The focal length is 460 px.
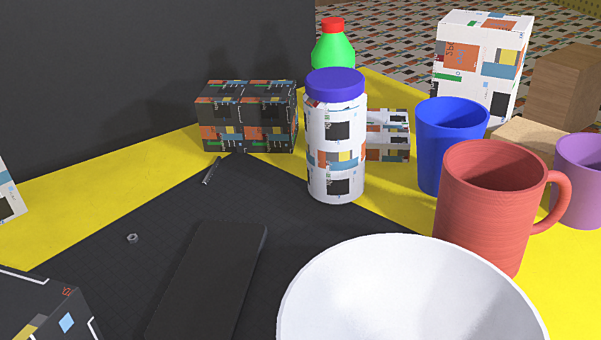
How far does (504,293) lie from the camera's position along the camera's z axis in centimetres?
34.4

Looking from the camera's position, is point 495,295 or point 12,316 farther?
point 495,295

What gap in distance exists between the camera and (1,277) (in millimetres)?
352

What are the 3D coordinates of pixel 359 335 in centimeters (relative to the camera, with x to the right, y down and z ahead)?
(4.8, 13.3, 36.9)

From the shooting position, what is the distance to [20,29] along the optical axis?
65.0 centimetres

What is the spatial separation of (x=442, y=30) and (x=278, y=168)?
0.844ft

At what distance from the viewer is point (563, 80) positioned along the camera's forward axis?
1718 mm

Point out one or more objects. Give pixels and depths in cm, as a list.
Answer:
- cup (444, 137): 46.1 cm
- box (248, 116): 58.4 cm

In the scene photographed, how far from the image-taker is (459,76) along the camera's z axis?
552 millimetres

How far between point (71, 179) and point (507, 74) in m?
0.547

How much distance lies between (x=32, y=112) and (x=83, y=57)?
11.5 cm

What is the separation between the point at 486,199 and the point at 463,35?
0.816 ft

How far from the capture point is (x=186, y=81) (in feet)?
2.728

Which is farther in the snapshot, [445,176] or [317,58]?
[317,58]

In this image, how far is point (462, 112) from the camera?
51.1 centimetres

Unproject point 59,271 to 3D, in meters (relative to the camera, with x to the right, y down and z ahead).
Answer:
(-0.239, 0.101, 0.453)

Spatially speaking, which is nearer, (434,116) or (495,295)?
(495,295)

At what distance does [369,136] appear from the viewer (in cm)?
57.9
